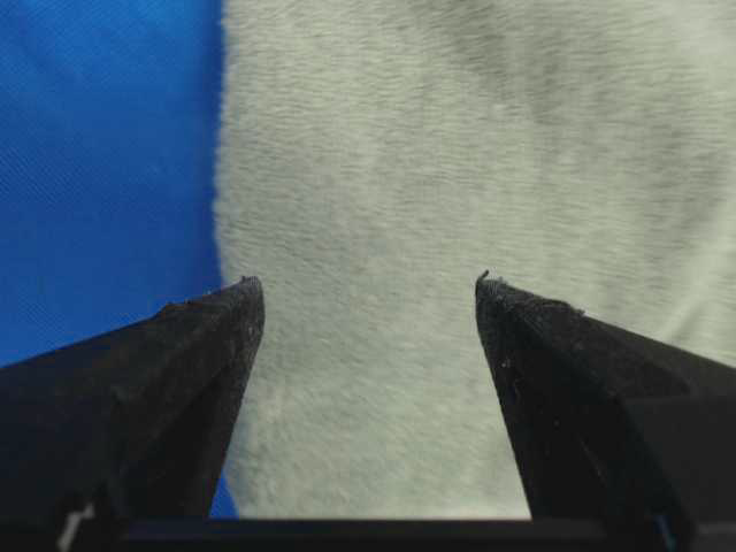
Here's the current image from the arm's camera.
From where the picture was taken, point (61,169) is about 17.5 cm away.
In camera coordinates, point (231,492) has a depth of 18.7 cm.
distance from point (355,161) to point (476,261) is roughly 3.6 cm
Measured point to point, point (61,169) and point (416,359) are 9.6 cm apart.
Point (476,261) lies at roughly 17.0 cm from the camera.
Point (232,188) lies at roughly 16.9 cm from the camera.
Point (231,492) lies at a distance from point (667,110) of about 14.0 cm.
